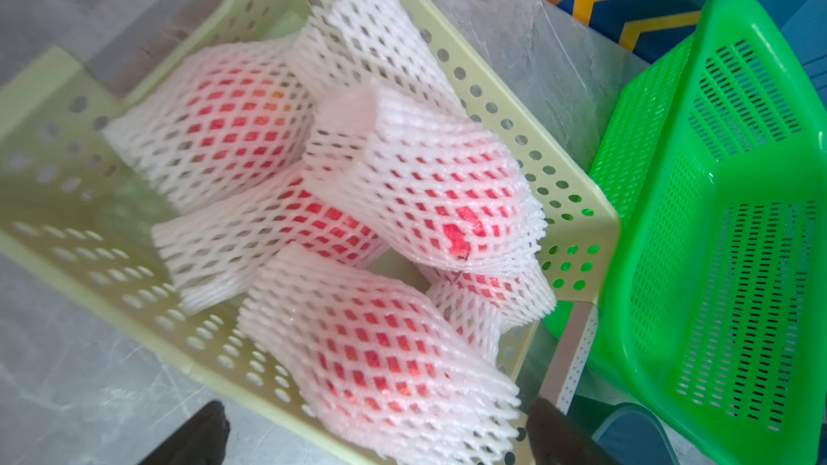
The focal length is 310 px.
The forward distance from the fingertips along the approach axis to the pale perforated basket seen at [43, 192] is 0.07 m.
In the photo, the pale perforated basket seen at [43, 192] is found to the left of the gripper.
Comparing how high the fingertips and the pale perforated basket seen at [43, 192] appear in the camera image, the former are lower.
